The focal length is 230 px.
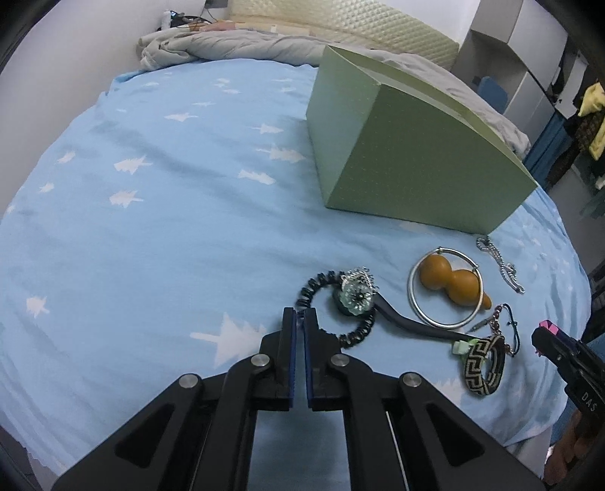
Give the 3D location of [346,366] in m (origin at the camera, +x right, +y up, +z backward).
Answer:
(0.018, -0.040, -0.074)

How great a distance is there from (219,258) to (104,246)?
93mm

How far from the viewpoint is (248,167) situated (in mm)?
199

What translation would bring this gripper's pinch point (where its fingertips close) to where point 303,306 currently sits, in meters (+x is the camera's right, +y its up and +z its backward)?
(0.004, 0.003, -0.005)

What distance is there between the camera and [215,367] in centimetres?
10.6

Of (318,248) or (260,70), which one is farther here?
(260,70)

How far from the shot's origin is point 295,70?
0.436m

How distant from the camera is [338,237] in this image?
0.568 ft

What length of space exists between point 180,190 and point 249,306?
0.113m

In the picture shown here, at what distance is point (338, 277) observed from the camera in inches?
5.81

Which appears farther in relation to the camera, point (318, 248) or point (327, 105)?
point (327, 105)

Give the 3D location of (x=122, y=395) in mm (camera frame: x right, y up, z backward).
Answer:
(-96, -78, -82)

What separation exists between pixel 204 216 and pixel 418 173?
0.164 metres

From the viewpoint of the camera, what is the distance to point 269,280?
0.468ft

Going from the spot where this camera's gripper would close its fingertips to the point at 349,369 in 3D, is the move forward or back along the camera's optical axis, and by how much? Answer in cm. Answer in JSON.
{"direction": "back", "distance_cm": 5.7}

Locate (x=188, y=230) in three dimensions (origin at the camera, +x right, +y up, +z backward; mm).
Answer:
(-76, 16, -150)

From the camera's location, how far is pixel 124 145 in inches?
7.53

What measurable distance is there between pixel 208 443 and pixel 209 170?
0.199 metres

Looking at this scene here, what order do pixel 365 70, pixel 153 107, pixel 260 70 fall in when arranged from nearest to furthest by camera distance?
pixel 365 70 < pixel 153 107 < pixel 260 70

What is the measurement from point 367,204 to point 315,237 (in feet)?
0.180

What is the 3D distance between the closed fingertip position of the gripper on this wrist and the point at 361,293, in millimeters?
41

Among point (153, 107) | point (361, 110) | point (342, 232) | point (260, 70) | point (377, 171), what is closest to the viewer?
point (361, 110)

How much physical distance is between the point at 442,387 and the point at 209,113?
37.5cm

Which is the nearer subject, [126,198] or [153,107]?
[126,198]

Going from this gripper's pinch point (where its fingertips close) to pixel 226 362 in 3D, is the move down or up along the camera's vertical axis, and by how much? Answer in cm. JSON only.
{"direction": "down", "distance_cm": 2.2}

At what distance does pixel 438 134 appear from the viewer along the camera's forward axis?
0.408 ft

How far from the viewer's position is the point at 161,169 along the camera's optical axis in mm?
179
